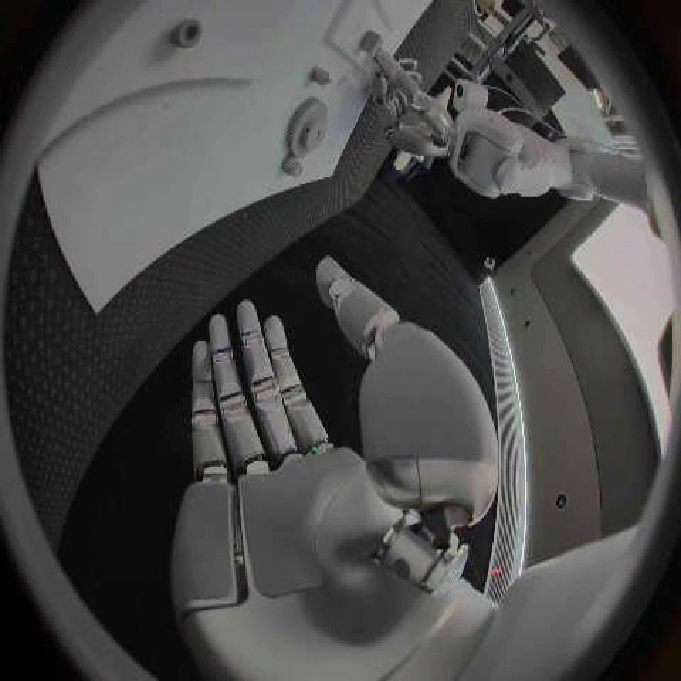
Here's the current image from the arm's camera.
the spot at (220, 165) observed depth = 117 millimeters
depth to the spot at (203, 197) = 125 millimeters
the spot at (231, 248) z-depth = 219 millimeters
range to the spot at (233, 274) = 257 millimeters
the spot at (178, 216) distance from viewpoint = 112 millimeters
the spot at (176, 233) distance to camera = 121 millimeters
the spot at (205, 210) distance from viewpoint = 135 millimeters
